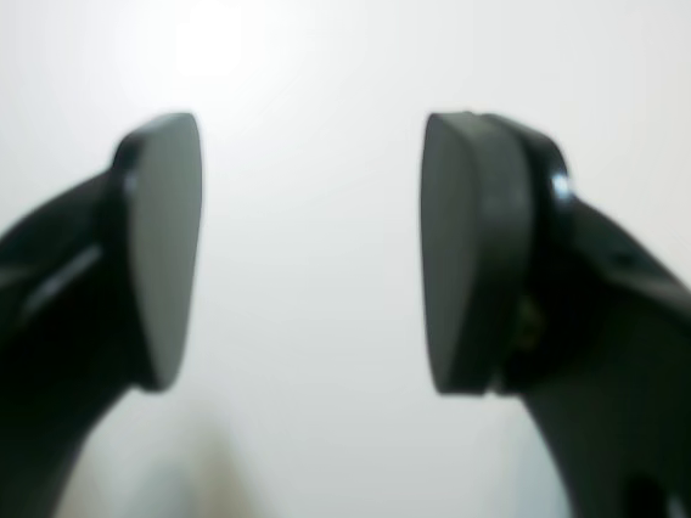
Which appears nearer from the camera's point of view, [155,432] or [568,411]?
[568,411]

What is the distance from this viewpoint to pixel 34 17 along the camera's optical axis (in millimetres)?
214

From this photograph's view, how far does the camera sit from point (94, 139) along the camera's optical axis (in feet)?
0.711

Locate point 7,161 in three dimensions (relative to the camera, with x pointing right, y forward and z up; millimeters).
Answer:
(-109, 208, 32)

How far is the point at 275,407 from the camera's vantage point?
0.227 meters

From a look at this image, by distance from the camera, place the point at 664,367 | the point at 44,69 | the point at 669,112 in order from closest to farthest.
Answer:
the point at 664,367, the point at 44,69, the point at 669,112

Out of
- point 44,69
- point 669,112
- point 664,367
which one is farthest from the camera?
point 669,112

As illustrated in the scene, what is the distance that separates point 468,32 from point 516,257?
0.678ft

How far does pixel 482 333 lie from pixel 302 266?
14.7 cm

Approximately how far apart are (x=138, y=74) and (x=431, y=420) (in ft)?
0.524

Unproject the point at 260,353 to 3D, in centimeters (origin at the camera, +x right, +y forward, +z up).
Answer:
(-2.9, 22.7, -3.1)

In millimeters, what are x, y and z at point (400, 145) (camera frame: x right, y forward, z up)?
(21, 252, 44)

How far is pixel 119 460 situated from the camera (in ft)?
0.688

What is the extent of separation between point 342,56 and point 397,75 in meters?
0.023

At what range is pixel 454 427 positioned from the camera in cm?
24.5

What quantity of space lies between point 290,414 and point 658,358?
0.170 metres

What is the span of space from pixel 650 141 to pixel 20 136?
252 millimetres

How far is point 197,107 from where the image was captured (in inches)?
9.01

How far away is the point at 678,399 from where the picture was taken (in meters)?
0.068

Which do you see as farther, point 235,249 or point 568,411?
point 235,249

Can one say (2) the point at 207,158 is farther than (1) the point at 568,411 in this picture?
Yes

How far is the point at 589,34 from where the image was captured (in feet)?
0.937

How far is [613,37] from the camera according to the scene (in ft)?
0.950
